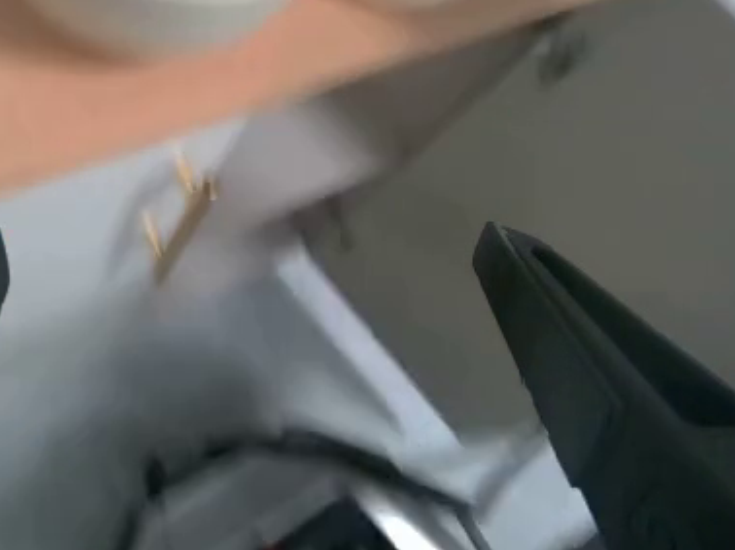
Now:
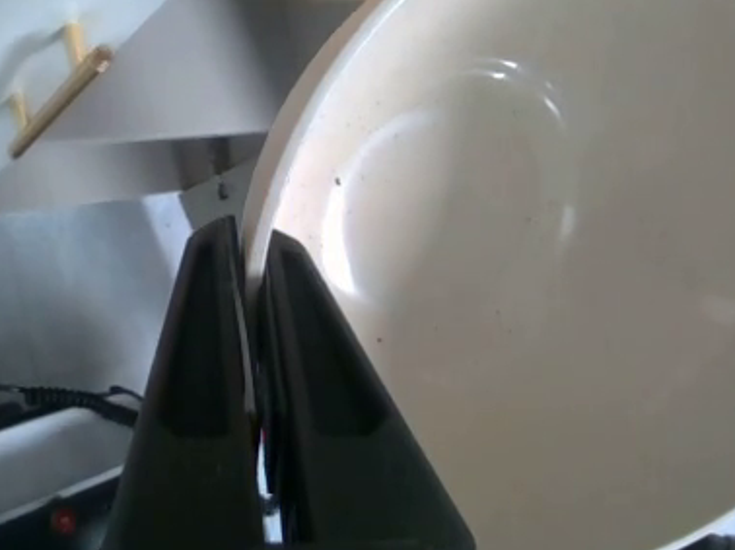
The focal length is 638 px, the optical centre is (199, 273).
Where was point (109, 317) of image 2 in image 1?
[271, 381]
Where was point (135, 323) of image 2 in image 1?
[296, 380]
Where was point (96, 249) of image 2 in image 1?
[240, 321]
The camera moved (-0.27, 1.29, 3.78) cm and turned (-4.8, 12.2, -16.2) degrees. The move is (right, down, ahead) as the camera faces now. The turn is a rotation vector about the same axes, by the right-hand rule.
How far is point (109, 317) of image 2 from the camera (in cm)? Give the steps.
Same point in image 1: (271, 381)
Lens distortion: small
Without the rotation = (271, 381) rotated by (4.8, -12.2, 16.2) degrees = (111, 324)
Shift in y = 324 - 317 = 7 px, too small to triangulate
Depth by eye ≈ 104.2 cm
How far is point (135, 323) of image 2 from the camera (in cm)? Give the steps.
Same point in image 1: (296, 380)
Lens distortion: small
Without the rotation = (296, 380) rotated by (4.8, -12.2, 16.2) degrees = (135, 329)
Shift in y = 329 - 323 = 6 px, too small to triangulate
Depth by eye ≈ 106.7 cm
